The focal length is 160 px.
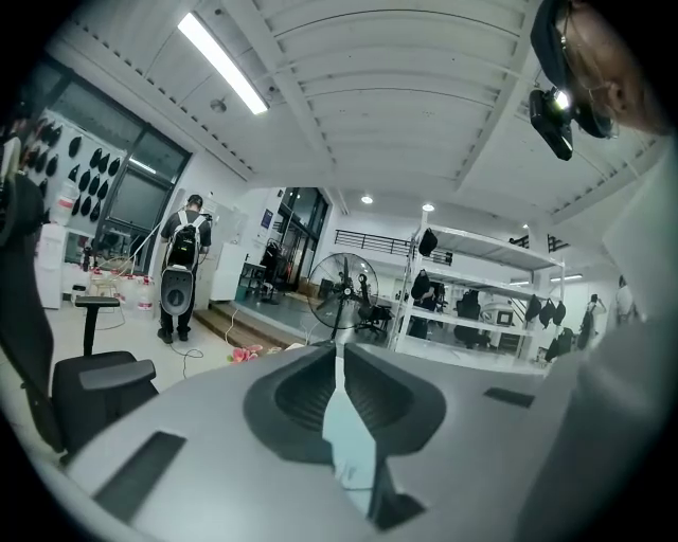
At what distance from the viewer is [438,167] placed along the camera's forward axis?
175.0cm

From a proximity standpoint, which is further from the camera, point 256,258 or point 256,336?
point 256,258

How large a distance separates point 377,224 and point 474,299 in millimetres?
5966

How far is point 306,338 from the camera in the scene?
2126mm

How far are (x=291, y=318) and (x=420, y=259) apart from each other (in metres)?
2.353

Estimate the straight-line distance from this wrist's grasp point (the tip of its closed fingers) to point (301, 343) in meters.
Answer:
2.174

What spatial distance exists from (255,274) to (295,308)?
1281 millimetres

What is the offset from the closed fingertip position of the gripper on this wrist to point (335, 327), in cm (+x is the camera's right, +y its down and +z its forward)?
(-4.0, 57.5, 148.7)

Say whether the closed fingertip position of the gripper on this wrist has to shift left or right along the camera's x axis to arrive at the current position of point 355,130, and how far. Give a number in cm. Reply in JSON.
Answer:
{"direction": "right", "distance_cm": 19.6}

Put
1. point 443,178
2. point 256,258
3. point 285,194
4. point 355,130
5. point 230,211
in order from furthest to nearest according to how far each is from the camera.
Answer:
point 285,194 > point 256,258 > point 230,211 > point 443,178 > point 355,130

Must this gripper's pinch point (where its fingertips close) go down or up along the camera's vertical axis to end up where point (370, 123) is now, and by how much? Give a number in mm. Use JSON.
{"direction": "up", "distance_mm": 1665}

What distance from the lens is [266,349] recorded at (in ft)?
5.756

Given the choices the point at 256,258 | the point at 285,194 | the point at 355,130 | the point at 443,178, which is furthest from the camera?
the point at 285,194

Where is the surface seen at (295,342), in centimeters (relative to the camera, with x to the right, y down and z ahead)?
(-57.3, 100.0, 196.6)

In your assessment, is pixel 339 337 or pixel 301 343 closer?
pixel 301 343

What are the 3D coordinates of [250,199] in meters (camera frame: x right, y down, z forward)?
(-1.912, -1.475, 3.087)

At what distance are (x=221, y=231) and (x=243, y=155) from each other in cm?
146.6

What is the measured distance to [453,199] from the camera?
1.947 metres

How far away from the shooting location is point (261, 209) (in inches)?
135.54

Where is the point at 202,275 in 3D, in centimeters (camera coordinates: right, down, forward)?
(-214.0, 13.8, 208.9)

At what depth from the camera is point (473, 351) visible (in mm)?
1469

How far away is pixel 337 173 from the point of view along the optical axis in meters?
2.370

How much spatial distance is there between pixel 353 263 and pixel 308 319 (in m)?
1.869

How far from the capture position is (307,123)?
4.732ft

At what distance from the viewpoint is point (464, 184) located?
1.663m

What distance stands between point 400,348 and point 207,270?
2.889 meters

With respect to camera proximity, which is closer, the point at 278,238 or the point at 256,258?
the point at 256,258
